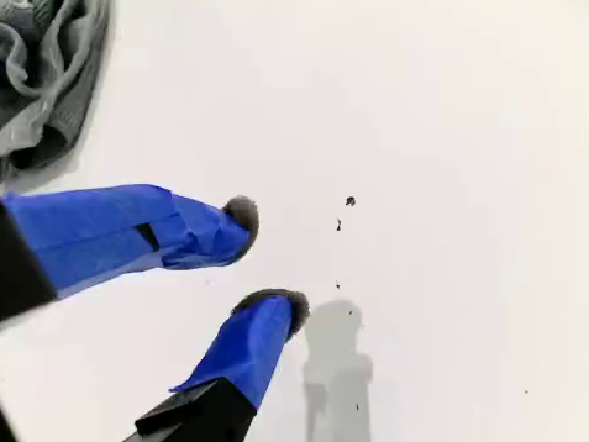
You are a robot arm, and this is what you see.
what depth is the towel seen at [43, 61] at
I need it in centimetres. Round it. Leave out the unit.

36

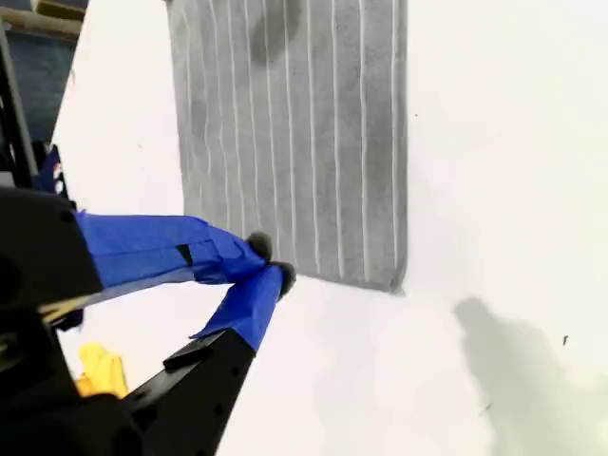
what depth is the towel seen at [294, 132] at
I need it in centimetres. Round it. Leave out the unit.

34

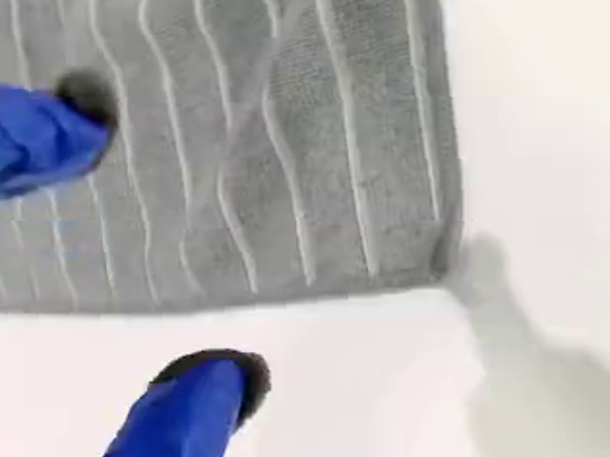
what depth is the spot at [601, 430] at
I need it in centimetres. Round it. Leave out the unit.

22

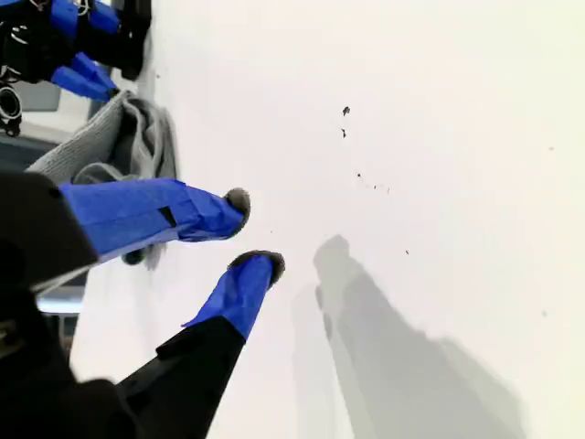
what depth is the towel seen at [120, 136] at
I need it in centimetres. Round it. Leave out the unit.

41

